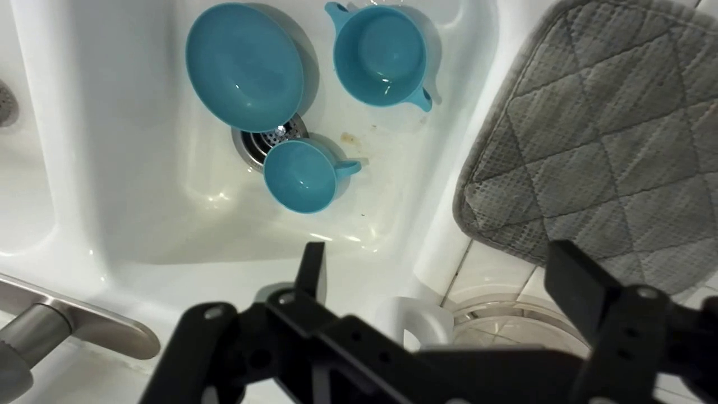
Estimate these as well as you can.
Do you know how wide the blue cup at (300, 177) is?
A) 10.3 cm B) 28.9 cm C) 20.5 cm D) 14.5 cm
A)
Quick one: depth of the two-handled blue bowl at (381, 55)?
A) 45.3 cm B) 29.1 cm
A)
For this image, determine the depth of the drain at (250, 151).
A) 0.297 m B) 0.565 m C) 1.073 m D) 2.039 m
B)
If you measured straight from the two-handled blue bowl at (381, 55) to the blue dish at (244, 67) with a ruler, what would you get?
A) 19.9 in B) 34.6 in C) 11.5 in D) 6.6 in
D)
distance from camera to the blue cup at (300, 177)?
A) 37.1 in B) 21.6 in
B)
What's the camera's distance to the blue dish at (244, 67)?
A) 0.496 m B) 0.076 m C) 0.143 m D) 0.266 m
A)
